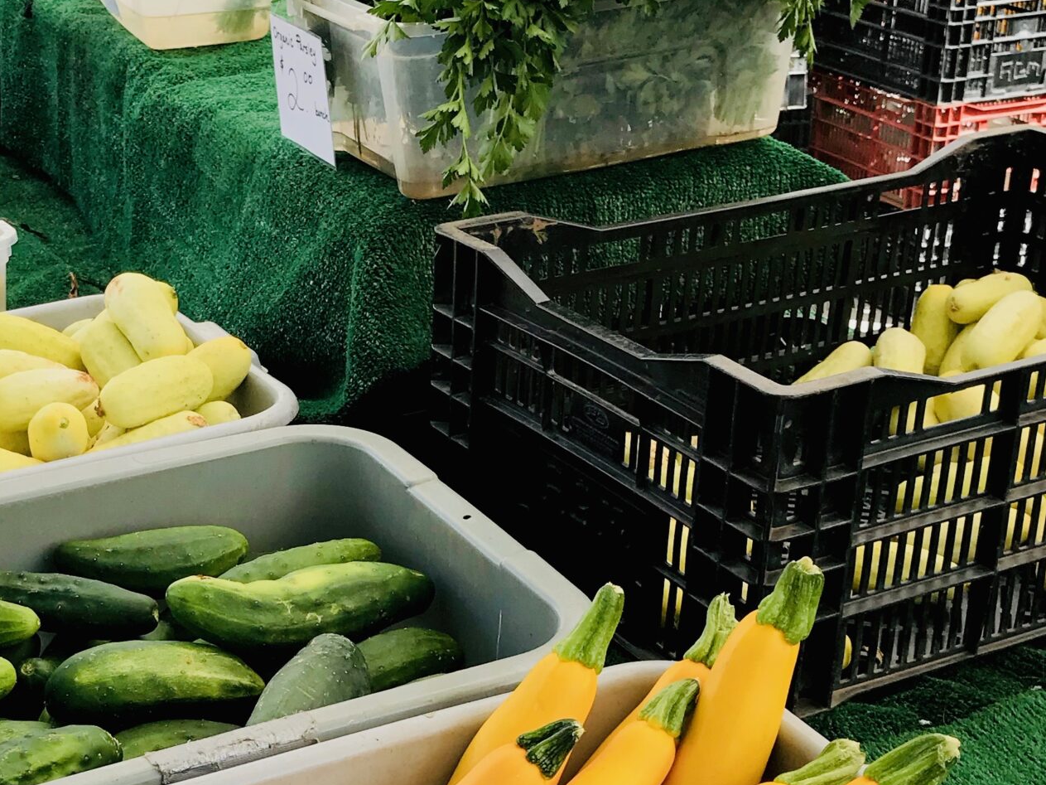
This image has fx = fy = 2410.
Between the clear plastic container seen at [594, 86] and the green cucumber seen at [296, 603], the physically larger object is the clear plastic container.
Width-wise, the green cucumber seen at [296, 603] comes in at 0.05m.
The segment joining the clear plastic container seen at [594, 86] and the white plastic bin seen at [107, 502] has a length of 0.49m.
